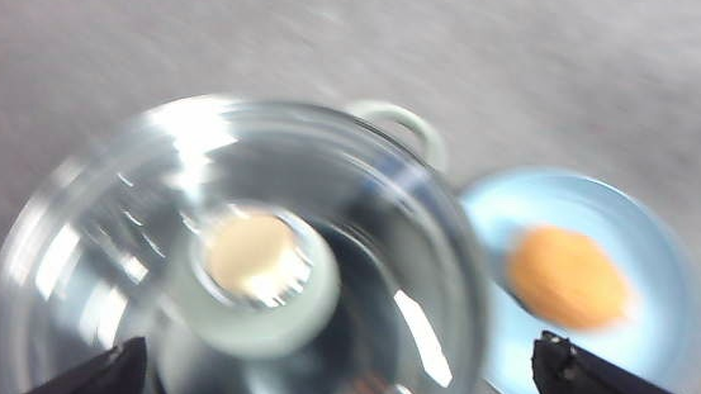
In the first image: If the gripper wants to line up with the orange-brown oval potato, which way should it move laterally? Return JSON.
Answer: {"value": "right"}
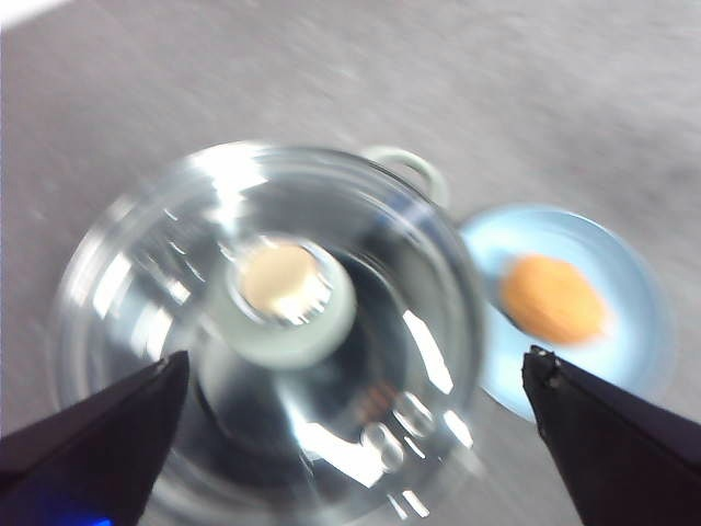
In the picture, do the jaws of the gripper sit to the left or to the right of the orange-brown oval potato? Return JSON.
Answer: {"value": "left"}
